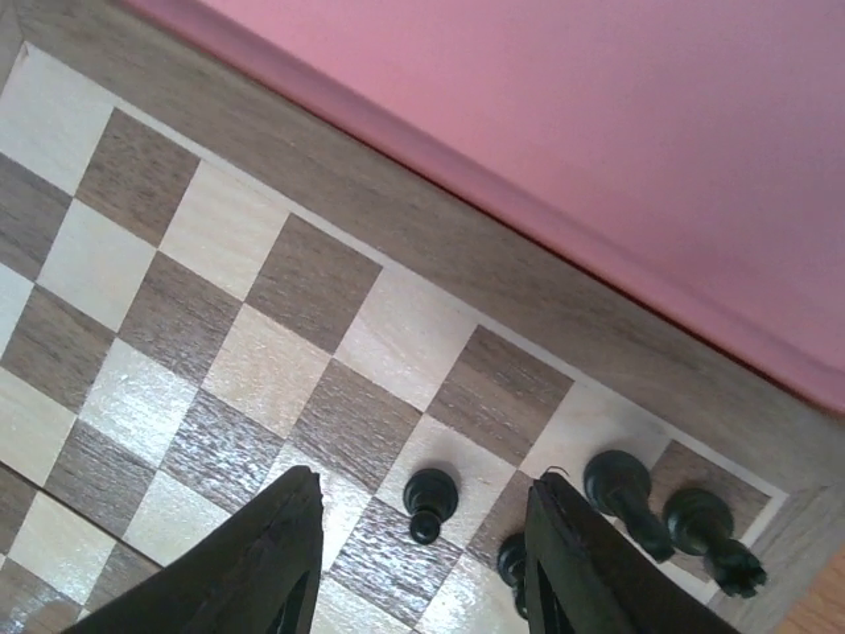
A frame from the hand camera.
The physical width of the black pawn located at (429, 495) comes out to 0.014 m.
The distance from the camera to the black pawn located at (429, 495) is 0.139 m.
